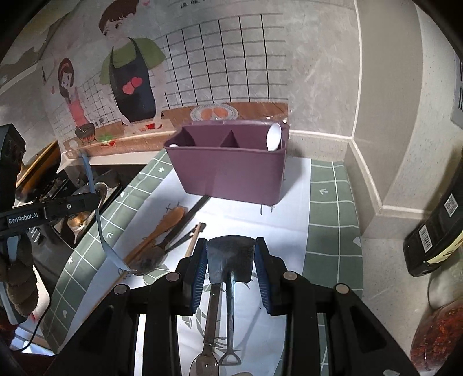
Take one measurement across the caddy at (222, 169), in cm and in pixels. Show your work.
Real size ≈ 13.5 cm
Edge pixels: (219, 198), (228, 120)
Size in pixels = √((228 − 219)² + (198 − 120)²) = 79 px
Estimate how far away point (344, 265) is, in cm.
18.3
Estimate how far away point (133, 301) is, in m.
0.060
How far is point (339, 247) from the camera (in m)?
0.203
